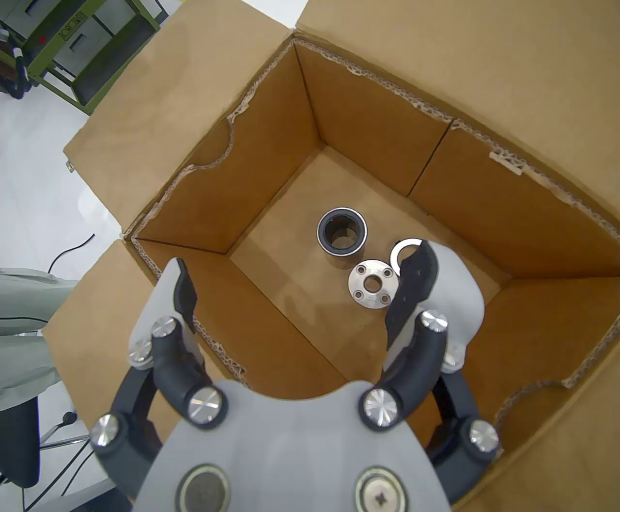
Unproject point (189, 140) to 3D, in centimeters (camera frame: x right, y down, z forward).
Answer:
(-9.7, -9.1, 19.5)

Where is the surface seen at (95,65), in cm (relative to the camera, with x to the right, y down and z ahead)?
(-118.9, -104.9, 120.5)

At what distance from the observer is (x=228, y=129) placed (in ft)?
0.667

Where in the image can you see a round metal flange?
(372, 285)

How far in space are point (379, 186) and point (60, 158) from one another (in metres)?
2.037

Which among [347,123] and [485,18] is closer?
[485,18]

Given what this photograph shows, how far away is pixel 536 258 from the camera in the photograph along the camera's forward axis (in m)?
0.185

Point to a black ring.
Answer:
[342, 236]

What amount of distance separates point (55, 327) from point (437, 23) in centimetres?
38.2

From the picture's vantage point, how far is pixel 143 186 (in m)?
0.200

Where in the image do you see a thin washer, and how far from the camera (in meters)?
(399,248), 0.269 meters

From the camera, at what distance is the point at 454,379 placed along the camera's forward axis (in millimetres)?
74

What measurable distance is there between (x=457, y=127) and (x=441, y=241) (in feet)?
0.533

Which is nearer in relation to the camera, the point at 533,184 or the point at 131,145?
the point at 533,184

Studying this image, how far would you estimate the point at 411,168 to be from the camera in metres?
0.225

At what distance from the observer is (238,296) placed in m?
0.260

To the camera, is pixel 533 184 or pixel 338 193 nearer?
pixel 533 184

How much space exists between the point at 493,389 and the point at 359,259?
16.2 cm

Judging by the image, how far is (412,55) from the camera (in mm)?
144

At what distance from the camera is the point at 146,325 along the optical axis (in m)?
0.084
